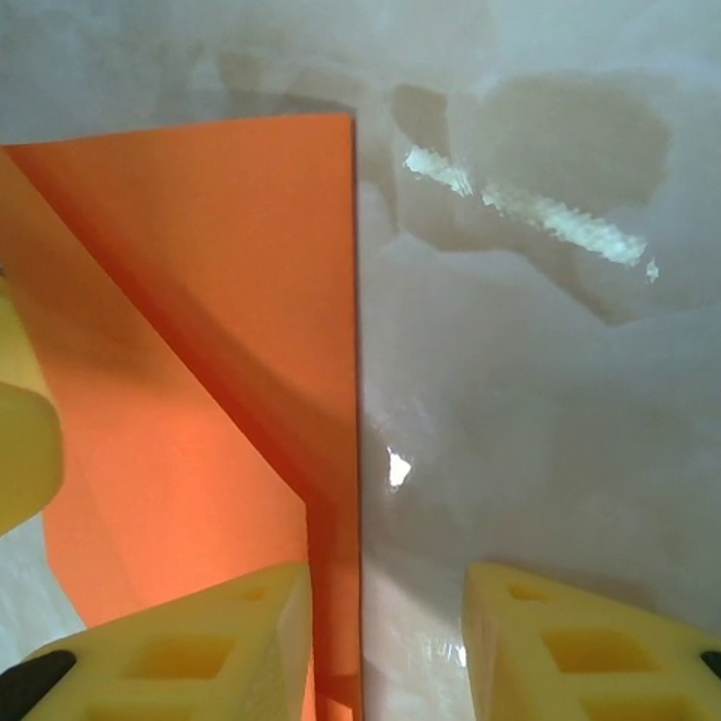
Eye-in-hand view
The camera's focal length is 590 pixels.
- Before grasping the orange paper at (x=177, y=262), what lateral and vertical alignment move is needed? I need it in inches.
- 1.5 inches left and 1.7 inches up should do it.
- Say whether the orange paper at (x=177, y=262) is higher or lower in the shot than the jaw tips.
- In the shot, the orange paper at (x=177, y=262) appears higher than the jaw tips.
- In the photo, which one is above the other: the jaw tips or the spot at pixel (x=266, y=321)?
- The spot at pixel (x=266, y=321) appears above the jaw tips in the photo.
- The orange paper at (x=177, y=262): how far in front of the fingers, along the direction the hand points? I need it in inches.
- Looks like 1.5 inches.
